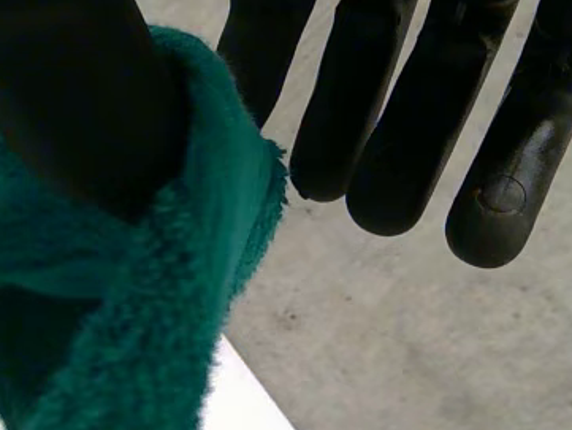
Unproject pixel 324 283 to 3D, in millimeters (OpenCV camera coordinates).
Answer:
(42, 75, 679)

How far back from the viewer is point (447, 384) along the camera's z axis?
0.63 m

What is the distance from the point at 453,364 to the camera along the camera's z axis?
24.70 inches

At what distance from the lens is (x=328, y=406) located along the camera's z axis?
67.1 centimetres

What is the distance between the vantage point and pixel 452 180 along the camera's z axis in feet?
2.09

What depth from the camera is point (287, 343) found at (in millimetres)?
690

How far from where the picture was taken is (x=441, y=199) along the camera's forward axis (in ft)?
2.10

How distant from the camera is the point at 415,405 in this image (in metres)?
0.64

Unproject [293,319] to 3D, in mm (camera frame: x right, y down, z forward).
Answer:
(9, 116, 689)

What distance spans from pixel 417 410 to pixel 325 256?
18.8cm

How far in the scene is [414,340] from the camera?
0.64 m

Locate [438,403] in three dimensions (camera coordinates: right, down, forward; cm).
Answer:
(15.7, 19.4, 63.1)

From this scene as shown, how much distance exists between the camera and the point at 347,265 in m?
0.67
